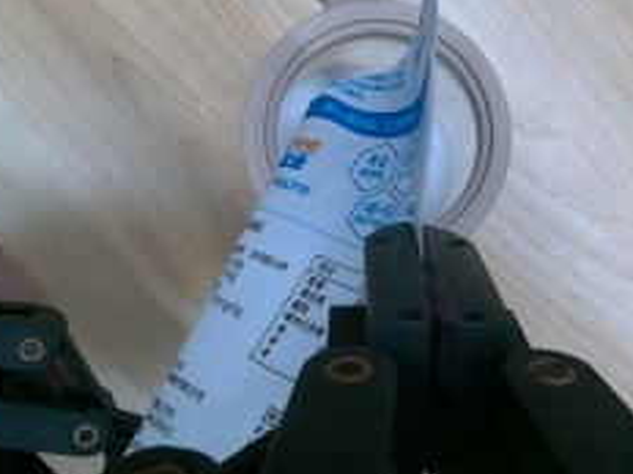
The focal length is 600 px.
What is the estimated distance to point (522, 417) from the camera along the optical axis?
0.215ft

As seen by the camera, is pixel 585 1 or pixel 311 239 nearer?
pixel 311 239

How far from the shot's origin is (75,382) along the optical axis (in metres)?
0.133

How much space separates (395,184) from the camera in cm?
12.8

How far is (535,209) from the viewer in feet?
0.871

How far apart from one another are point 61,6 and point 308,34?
14.6cm

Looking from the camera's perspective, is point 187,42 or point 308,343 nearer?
point 308,343

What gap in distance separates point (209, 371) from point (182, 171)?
0.151 m

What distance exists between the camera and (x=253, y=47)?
0.265m

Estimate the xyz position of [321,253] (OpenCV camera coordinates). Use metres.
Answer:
(0.001, 0.004, 0.135)

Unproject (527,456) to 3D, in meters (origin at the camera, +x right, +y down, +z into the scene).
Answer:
(0.024, 0.025, 0.064)

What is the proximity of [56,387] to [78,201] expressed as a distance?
0.492 feet

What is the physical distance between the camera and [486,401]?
79 millimetres

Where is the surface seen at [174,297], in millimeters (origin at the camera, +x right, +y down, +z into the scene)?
(-62, 26, 265)

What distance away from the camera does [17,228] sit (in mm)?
265

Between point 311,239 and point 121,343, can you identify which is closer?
point 311,239

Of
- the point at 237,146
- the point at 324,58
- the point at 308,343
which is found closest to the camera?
the point at 308,343

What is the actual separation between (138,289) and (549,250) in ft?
0.605

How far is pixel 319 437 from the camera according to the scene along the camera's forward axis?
0.199ft

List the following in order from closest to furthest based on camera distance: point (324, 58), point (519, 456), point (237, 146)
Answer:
point (519, 456) → point (324, 58) → point (237, 146)

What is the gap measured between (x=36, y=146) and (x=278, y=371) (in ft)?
0.619

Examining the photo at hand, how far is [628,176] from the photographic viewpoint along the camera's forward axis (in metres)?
0.266

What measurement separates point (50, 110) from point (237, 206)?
89 mm
